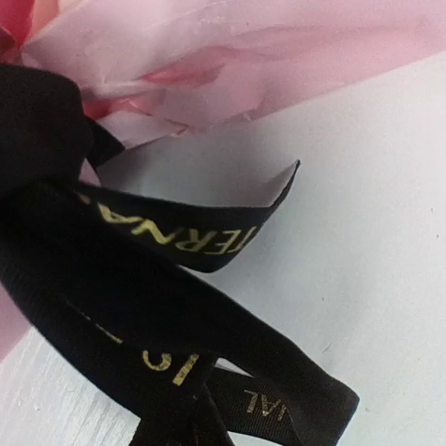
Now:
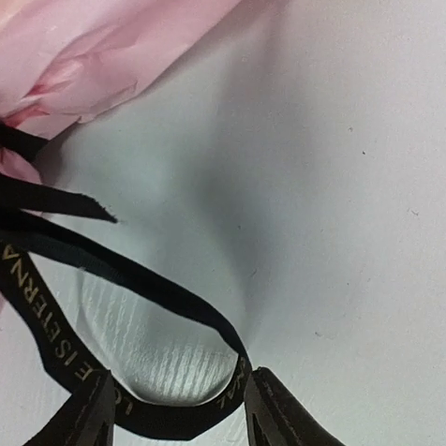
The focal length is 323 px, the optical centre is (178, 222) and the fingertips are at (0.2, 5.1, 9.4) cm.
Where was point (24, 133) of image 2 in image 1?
[106, 132]
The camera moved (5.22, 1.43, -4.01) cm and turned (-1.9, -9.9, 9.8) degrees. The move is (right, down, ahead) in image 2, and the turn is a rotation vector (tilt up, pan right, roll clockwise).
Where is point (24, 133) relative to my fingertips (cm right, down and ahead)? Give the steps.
Same point in image 1: (106, 132)
Lens distortion: too large to triangulate
Depth by eye ≈ 12.4 cm
Right of the camera ≈ -6.6 cm
Down from the camera ≈ -3.8 cm
From the fingertips = (right, down, depth) - fingertips = (-6.6, -3.8, 12.4) - (0.2, 5.1, 9.4) = (-6.8, -8.9, 3.0) cm
Between the fingers? no
